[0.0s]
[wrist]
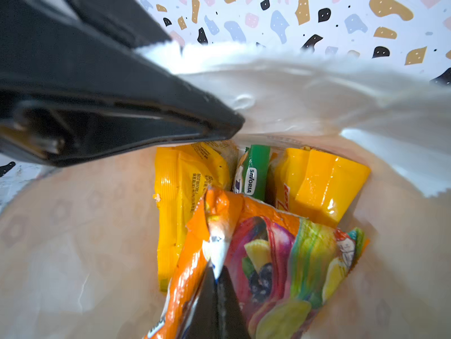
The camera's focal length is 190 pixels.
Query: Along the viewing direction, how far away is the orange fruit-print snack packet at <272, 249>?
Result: Approx. 107 millimeters.
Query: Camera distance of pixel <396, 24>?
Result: Approx. 320 millimeters.
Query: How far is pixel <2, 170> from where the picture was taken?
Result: Approx. 446 millimeters.
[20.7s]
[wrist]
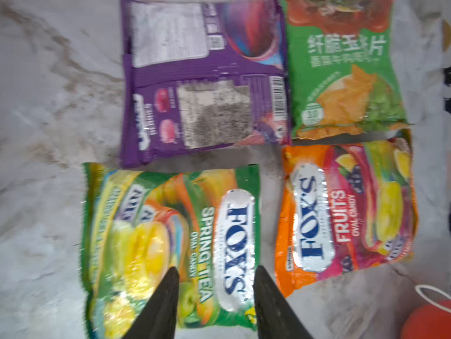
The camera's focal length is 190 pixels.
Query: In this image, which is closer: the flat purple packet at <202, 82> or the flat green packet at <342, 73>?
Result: The flat purple packet.
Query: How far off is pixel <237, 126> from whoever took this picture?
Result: Approx. 163 millimeters.
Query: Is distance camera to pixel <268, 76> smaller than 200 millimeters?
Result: Yes.
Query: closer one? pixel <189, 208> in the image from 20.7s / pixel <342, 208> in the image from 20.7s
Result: Pixel <189, 208> in the image from 20.7s.
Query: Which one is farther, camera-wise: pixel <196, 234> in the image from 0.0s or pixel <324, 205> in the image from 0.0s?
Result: Pixel <324, 205> in the image from 0.0s.
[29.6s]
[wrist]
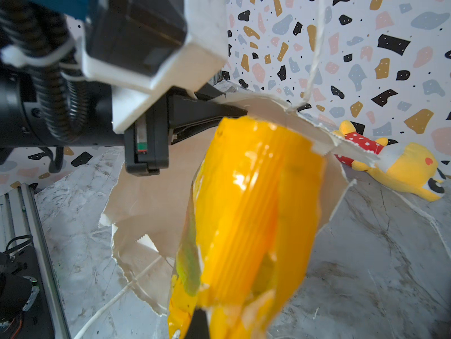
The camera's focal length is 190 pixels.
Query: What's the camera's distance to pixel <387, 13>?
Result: Approx. 381 millimeters.
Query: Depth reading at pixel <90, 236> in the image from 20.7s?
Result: Approx. 136 millimeters.
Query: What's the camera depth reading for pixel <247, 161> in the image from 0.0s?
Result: Approx. 164 millimeters.
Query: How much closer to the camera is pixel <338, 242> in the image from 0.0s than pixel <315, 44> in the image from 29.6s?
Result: 365 millimeters.
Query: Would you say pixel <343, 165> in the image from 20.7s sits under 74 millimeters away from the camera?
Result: No.
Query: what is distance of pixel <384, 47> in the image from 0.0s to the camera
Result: Approx. 348 millimeters.
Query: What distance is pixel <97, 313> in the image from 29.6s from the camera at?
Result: Approx. 306 millimeters.
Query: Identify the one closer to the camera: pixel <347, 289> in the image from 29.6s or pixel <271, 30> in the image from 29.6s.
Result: Pixel <347, 289> in the image from 29.6s.
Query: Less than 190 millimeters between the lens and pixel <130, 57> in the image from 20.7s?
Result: Yes.
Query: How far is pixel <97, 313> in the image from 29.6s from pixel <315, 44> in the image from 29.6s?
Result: Approx. 709 millimeters.
